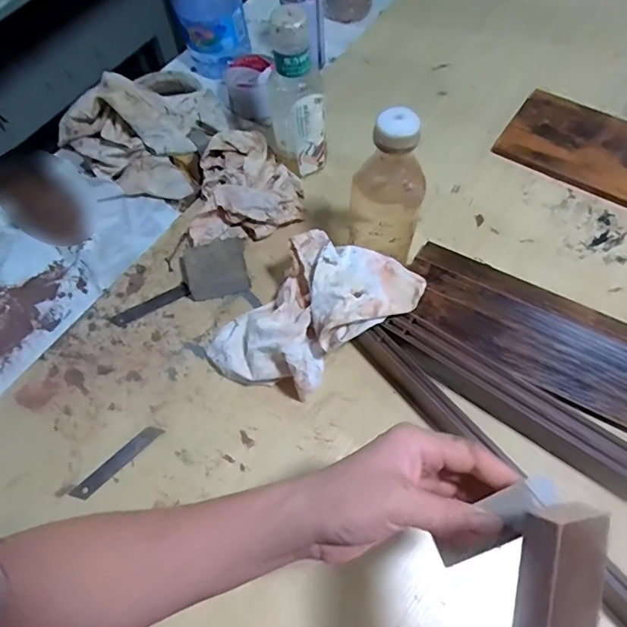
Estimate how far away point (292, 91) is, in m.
0.56
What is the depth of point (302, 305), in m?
0.48
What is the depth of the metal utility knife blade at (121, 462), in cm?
49.9
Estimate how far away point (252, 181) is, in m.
0.61
